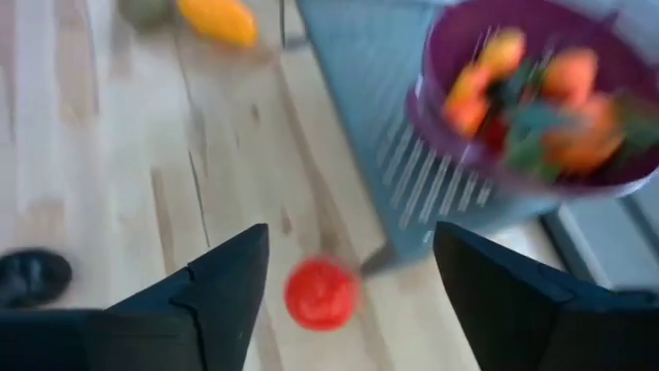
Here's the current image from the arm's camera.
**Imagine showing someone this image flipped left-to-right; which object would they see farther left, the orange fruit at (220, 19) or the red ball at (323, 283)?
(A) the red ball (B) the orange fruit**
A

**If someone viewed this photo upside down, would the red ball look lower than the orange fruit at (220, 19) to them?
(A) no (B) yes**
A

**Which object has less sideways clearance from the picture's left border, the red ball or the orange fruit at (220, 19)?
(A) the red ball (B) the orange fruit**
B

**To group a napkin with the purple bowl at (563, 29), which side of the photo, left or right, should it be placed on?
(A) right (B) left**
A

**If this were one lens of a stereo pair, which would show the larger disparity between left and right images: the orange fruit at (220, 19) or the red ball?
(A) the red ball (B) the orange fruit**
A

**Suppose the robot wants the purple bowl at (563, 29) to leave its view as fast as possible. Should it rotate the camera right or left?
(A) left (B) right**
A

